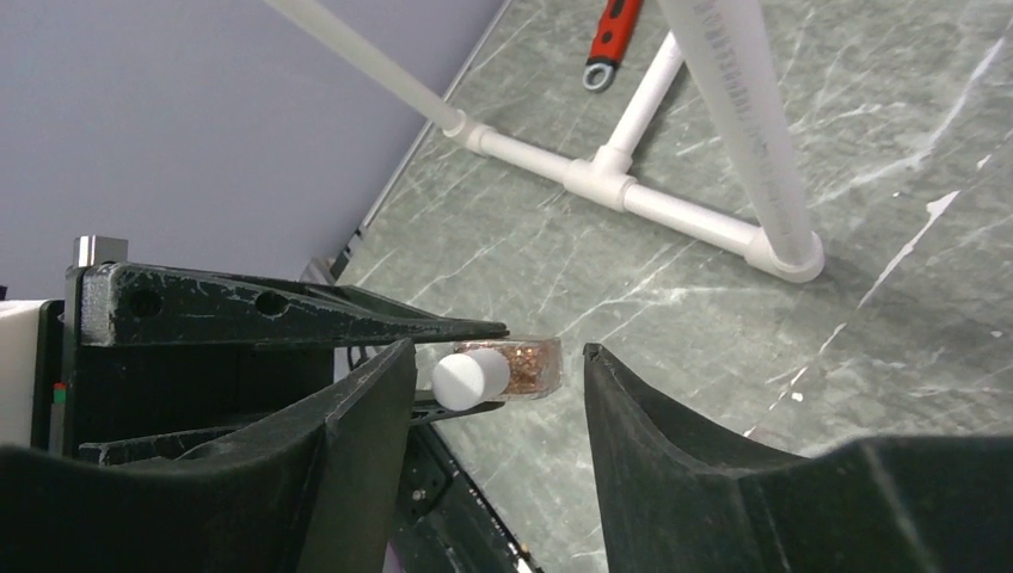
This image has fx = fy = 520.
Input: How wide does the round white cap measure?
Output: Approximately 1.5 cm
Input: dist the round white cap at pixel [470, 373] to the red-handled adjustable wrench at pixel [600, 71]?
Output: Approximately 46.9 cm
